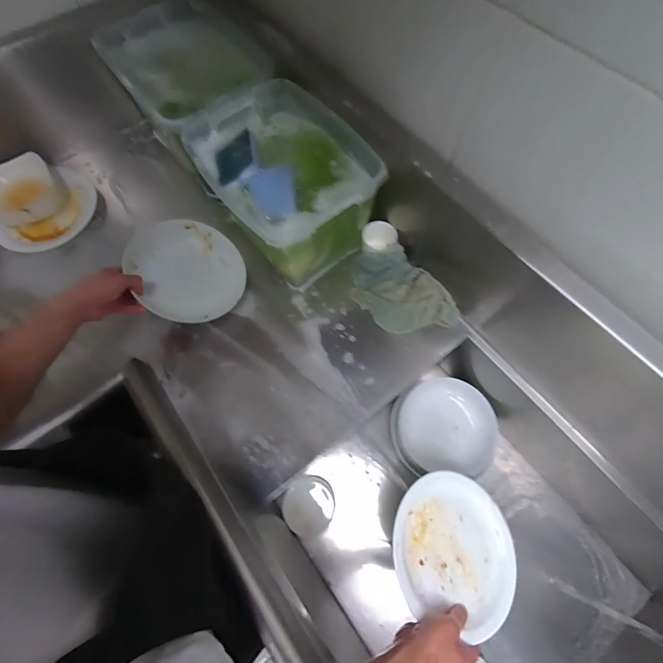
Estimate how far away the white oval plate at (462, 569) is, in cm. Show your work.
Opposite edges: (465, 476), (466, 643)
True size ≈ 28.4 cm
Apparent size = √((466 − 465)² + (643 − 476)²) = 167 px
Focal length ≈ 320 px
Depth = focal length × true size / apparent size = 320 × 28.4 / 167 = 54.4 cm
